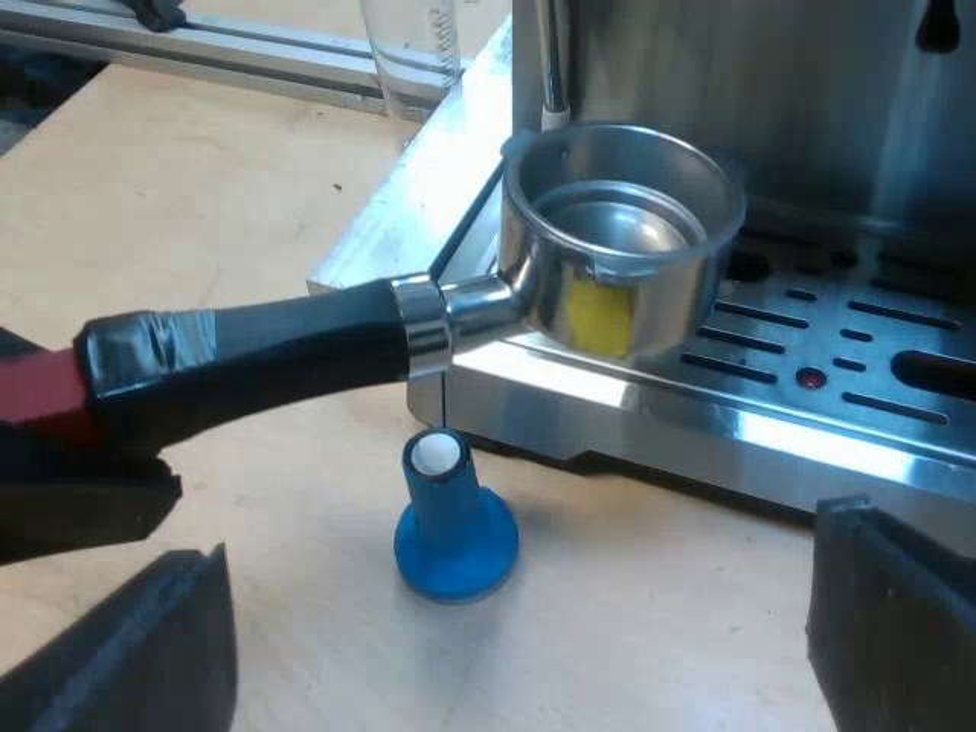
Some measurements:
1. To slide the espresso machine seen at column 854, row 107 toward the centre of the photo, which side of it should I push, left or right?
Right
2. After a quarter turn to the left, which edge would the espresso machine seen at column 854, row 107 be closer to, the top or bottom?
Top
